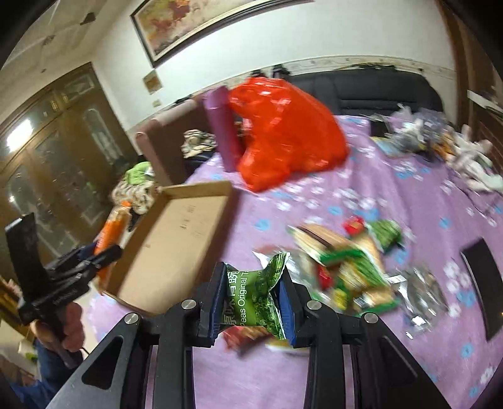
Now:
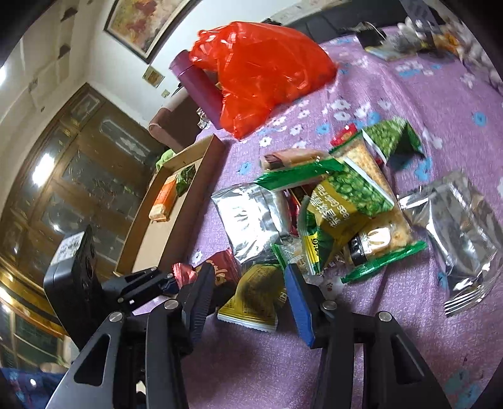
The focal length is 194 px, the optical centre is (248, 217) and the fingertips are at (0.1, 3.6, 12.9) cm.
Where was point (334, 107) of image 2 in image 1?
[345, 194]
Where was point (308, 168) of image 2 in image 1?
[343, 251]
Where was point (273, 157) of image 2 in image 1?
[312, 233]
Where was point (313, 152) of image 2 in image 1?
[334, 233]
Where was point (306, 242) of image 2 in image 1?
[337, 296]
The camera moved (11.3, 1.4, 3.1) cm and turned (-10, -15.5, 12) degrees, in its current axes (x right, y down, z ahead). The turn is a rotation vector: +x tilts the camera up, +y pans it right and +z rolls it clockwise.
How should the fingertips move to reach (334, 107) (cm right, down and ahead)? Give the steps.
Same point in image 1: (345, 194)
Lens distortion: large, but it has little effect on this depth
With the camera's turn undone = (345, 194) rotated by (10, 15.5, -12) degrees = (417, 118)
Disparity in x = 417 - 334 = 83 px
Pixels from centre = 417 - 248 = 169 px
Depth = (focal length * move right - pixels from centre * move ahead) / disparity = (194 * 11.3 - 169 * 3.1) / 83 = (2192.2 - 523.9) / 83 = 1668.3 / 83 = 20.1 cm
Right of the camera ~ 11.1 cm
Down from the camera ~ -14.1 cm
From the fingertips = (right, down, depth) - fingertips = (11.1, -14.1, 20.1) - (0.1, 3.6, 12.9) = (11.0, -17.7, 7.2) cm
Would the fingertips close on that exact spot? no
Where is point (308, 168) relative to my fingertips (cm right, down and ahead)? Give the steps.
Same point in image 1: (343, 251)
Lens distortion: too large to triangulate
Estimated depth ~ 12.3 cm
Right of the camera ~ 4.0 cm
Down from the camera ~ -3.2 cm
From the fingertips = (right, down, depth) - fingertips = (4.0, -3.2, 12.3) - (0.1, 3.6, 12.9) = (3.9, -6.8, -0.6) cm
Would the fingertips close on that exact spot? no
